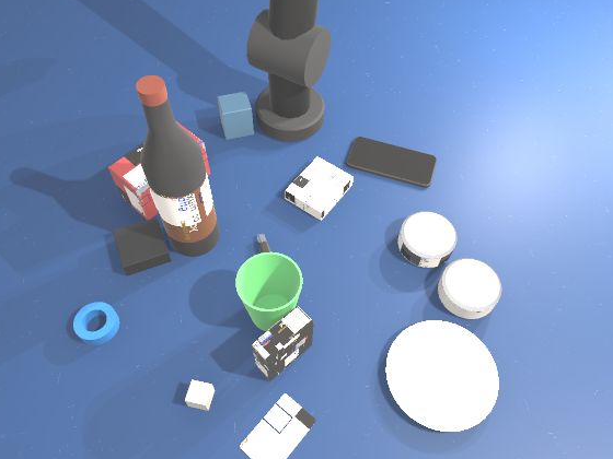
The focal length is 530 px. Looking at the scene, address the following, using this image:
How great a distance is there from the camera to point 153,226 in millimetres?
802

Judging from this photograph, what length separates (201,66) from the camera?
1.037m

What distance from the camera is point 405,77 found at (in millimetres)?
1033

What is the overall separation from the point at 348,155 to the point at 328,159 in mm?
34

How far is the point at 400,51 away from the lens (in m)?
1.073

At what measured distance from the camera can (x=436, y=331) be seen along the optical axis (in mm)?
733

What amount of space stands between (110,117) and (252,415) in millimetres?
589

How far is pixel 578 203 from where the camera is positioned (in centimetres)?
87.2

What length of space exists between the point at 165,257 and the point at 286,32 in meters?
0.375

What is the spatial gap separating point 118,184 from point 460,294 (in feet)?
1.742

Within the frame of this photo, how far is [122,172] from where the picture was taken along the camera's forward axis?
0.792 metres

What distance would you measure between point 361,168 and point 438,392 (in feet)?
1.261

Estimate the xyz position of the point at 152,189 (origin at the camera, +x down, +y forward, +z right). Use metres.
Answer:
(-0.051, 0.683, -0.196)

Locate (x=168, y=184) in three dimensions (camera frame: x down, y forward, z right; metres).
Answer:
(-0.056, 0.657, -0.170)

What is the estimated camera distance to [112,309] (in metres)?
0.736

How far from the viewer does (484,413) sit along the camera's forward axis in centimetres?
67.1

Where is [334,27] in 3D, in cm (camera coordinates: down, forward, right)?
(-42.2, 111.1, 5.8)
